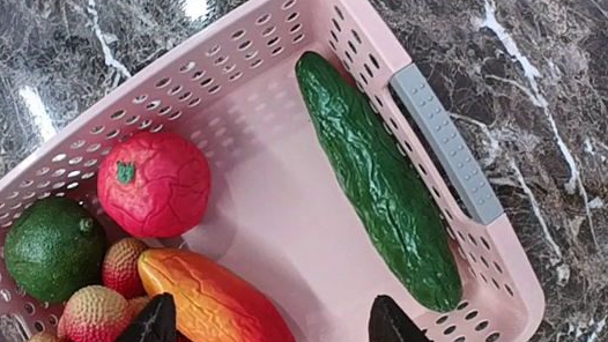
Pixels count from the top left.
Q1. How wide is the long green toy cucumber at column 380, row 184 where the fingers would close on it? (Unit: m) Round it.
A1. 0.04

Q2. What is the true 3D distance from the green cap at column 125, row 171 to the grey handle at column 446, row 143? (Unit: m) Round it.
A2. 0.16

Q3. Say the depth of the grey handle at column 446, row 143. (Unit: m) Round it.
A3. 0.16

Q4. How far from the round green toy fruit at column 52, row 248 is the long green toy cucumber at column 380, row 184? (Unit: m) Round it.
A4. 0.19

